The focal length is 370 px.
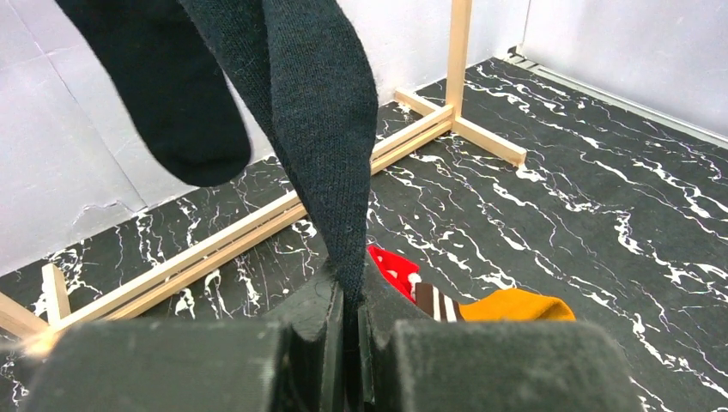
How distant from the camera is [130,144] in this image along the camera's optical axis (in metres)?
0.502

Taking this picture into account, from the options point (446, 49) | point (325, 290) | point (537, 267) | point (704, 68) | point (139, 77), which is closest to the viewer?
point (325, 290)

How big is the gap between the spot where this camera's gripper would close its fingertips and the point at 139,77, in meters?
0.137

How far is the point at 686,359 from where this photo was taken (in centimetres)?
32.9

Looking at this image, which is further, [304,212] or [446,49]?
[446,49]

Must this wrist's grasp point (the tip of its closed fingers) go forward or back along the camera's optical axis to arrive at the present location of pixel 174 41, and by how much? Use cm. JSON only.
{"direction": "forward", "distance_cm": 2.6}

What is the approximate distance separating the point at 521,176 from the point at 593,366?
53.0 centimetres

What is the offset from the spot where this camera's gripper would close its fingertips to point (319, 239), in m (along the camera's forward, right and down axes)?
(0.330, -0.046, 0.021)

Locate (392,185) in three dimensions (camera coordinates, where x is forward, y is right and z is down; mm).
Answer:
(533, 51, -34)

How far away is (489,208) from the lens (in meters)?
0.482

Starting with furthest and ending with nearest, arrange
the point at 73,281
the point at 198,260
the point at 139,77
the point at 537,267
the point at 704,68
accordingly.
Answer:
the point at 704,68 > the point at 73,281 > the point at 198,260 > the point at 537,267 > the point at 139,77

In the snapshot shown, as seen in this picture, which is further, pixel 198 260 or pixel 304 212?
pixel 304 212

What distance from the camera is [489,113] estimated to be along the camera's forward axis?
62.9cm

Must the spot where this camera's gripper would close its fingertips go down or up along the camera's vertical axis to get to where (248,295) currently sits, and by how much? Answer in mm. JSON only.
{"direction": "down", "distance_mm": 82}

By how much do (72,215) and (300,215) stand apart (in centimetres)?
32.0

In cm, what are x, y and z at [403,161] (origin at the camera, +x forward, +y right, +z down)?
(56.7, 7.1, -7.3)

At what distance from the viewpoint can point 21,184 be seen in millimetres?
459

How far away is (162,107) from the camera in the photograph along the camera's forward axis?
0.194 m

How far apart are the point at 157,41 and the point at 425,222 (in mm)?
368

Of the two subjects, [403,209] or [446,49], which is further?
[446,49]

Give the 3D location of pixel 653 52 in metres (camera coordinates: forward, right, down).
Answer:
(0.593, 0.480, -0.254)

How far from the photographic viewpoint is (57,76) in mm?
424

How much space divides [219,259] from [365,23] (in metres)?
0.423

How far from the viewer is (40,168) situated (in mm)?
461

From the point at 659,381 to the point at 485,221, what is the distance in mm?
224

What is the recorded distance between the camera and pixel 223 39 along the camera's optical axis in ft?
0.351

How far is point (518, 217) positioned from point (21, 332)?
54.5 cm
